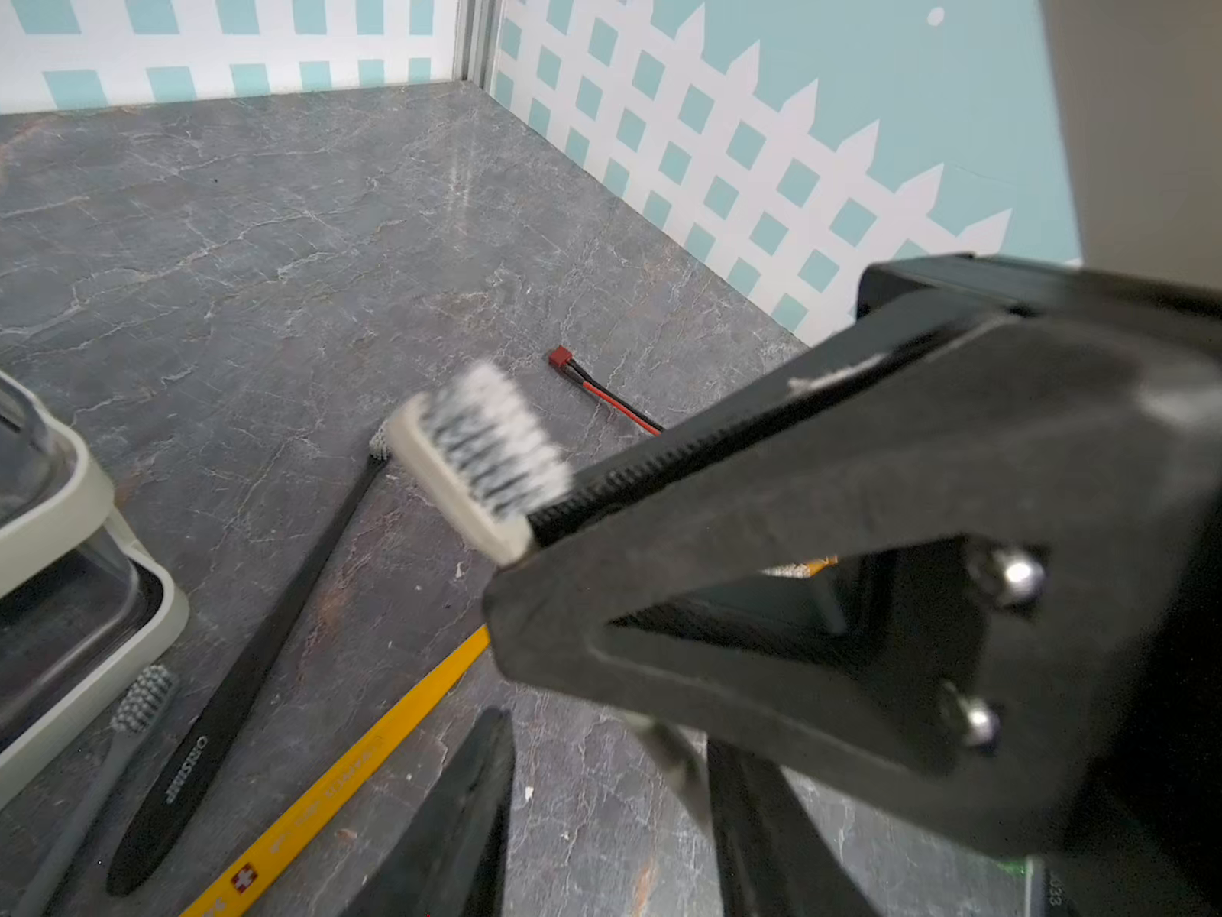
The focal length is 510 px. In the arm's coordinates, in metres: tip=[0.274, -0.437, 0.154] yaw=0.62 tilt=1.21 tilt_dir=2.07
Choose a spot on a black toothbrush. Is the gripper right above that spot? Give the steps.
Black toothbrush: pixel (185, 778)
Going straight down, the gripper lands at: (608, 734)
Gap right in the image ≈ -0.106 m
Gap up in the image ≈ 0.010 m (as if seen from straight overhead; perspective puts the point's pixel below the landing spot)
Image right, in the arm's axes = (cos(yaw), sin(yaw)) = (cos(0.62), sin(0.62)) = (0.814, 0.581)
Image up, in the arm's axes = (-sin(yaw), cos(yaw)) = (-0.581, 0.814)
Move = gap right * image right + gap up * image up = -0.106 * (0.814, 0.581) + 0.010 * (-0.581, 0.814) = (-0.092, -0.053) m
New position = tip + move = (0.274, -0.437) + (-0.092, -0.053) = (0.182, -0.490) m
Length of the move = sqrt((-0.092)^2 + (-0.053)^2) = 0.106 m
Lined up (within 0.02 m)? 0.106 >= 0.02, so no
